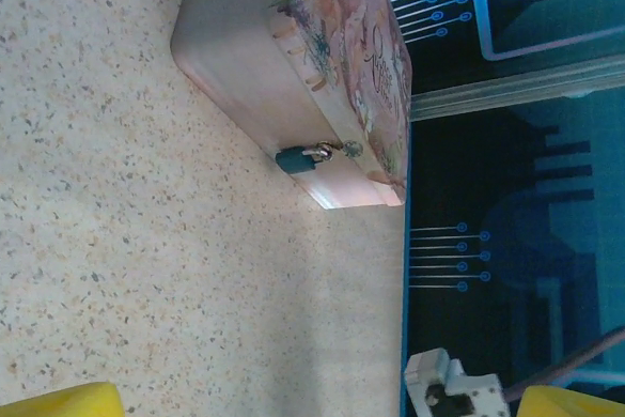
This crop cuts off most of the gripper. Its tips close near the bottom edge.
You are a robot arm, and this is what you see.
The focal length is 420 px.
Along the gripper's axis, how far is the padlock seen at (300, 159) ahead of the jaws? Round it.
About 26 centimeters, forward only.

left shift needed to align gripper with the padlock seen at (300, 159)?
yes

